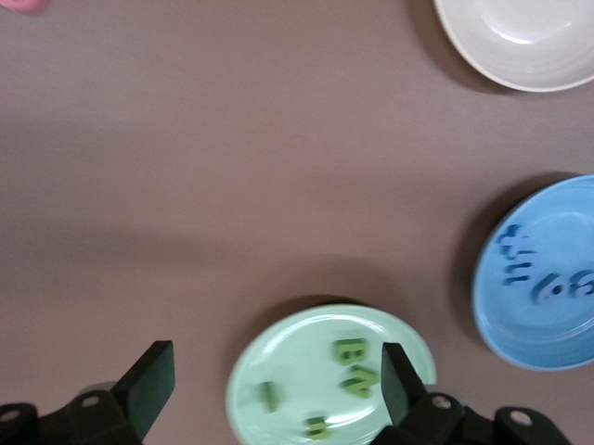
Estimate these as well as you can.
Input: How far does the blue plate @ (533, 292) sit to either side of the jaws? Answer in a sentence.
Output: Lining my fingers up with the blue plate @ (533, 292) takes a sideways move of 24.3 cm to the right.
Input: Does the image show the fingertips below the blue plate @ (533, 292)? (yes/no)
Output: Yes.
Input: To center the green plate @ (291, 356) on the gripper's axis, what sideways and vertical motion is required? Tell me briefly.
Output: It's 0.2 cm to the right and 8.2 cm down.
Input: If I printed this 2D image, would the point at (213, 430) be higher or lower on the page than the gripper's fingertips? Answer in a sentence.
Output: In the 2D image, the point at (213, 430) appears lower than the gripper's fingertips.
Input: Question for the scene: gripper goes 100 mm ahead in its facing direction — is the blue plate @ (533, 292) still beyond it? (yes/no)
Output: Yes
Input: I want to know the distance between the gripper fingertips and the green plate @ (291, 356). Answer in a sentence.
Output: The gap between the jaw tips and the green plate @ (291, 356) is about 20.0 cm.
